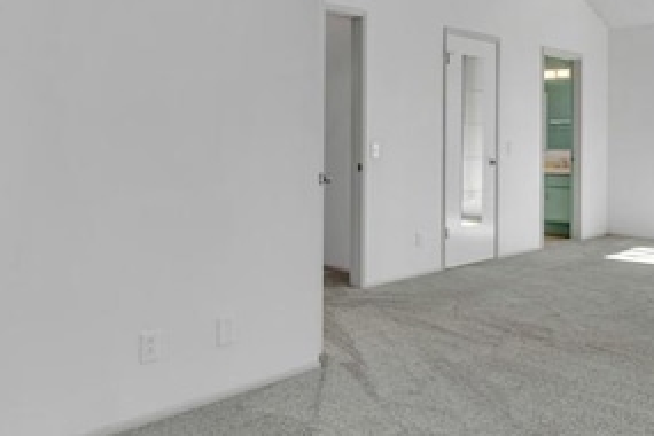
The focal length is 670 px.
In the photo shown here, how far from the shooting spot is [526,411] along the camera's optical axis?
2814mm

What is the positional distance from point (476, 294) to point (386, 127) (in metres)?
1.41

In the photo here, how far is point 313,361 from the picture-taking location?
3.36 m

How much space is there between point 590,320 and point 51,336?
3.12 meters

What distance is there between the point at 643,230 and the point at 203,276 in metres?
5.97

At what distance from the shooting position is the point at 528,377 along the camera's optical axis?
3.21 meters

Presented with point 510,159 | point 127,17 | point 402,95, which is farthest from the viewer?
point 510,159

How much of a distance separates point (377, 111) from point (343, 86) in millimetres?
666

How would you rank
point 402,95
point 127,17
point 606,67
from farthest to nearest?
point 606,67 > point 402,95 > point 127,17

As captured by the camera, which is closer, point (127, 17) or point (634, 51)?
point (127, 17)

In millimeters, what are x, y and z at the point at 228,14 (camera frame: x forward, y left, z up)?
(2861, 420, 886)

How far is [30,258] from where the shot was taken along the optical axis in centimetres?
247

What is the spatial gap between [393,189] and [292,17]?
2.30m

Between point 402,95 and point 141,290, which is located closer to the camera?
point 141,290

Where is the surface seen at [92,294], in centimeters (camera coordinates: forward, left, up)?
(262, 87, -28)

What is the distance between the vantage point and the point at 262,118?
9.91 ft

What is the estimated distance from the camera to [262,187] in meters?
3.05

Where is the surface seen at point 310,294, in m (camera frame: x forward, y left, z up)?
(3.31, 0.07, -0.36)

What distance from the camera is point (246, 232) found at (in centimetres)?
302

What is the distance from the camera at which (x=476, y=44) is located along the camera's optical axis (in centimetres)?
574

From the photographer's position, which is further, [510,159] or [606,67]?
[606,67]

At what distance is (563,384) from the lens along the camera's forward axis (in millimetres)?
3109

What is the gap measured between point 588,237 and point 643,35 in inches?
92.5
